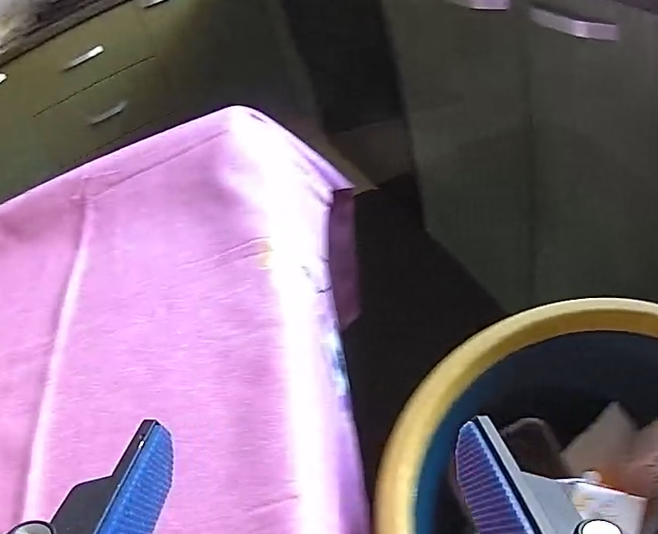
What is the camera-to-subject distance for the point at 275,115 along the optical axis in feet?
6.202

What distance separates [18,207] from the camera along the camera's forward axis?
0.439 m

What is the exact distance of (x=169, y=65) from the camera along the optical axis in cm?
164.7

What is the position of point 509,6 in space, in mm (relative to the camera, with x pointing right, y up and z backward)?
(231, 335, -595)

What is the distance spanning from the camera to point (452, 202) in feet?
3.479

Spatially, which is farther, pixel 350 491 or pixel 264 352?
pixel 264 352

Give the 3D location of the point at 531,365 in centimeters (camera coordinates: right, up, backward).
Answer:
(12.1, -5.7, -29.7)

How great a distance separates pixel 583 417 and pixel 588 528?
276 mm

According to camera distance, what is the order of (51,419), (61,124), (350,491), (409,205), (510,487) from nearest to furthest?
(510,487) → (350,491) → (51,419) → (409,205) → (61,124)

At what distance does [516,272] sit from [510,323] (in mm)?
675

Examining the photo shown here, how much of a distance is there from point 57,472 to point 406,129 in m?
1.016

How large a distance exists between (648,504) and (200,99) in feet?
5.831

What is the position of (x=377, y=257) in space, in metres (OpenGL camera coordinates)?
(0.120, 0.023, -1.310)

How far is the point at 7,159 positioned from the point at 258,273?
5.652 ft

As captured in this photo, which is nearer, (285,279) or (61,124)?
(285,279)

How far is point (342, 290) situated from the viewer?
63.0cm

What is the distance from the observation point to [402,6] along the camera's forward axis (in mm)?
852

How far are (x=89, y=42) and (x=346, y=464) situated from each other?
1714 mm

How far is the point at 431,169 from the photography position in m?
1.081

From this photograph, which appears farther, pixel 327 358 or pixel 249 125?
pixel 249 125

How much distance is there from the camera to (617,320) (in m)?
0.279

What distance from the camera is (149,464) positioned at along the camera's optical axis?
0.309 feet

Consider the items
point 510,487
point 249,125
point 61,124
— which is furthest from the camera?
point 61,124
